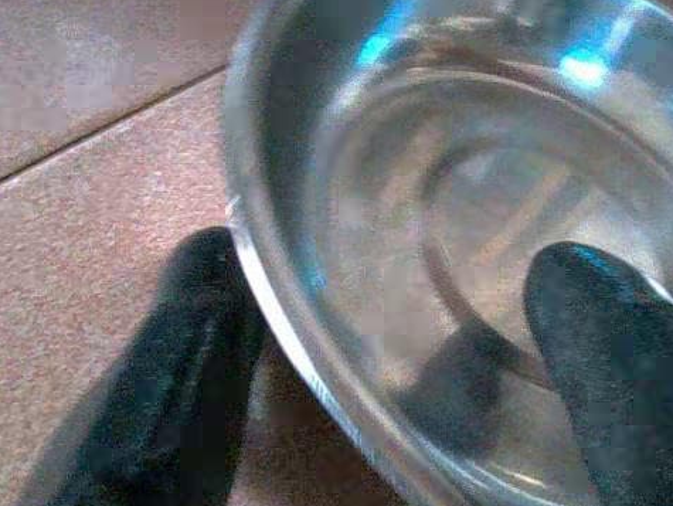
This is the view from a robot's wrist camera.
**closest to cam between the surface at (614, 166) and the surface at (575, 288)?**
the surface at (575, 288)

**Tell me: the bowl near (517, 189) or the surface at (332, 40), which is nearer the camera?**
the surface at (332, 40)

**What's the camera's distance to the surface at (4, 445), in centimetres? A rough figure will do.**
around 9 cm

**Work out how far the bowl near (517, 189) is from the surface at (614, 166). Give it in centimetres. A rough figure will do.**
around 4 cm

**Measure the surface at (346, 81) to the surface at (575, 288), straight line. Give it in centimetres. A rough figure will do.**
around 8 cm

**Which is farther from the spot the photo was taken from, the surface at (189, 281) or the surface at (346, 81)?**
the surface at (346, 81)

